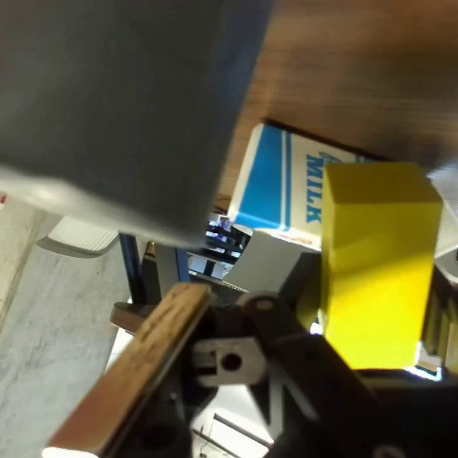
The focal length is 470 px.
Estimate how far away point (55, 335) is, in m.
3.25
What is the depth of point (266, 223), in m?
0.18
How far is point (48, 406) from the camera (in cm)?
321.0
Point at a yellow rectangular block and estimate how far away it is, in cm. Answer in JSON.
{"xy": [382, 266], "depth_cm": 13.9}
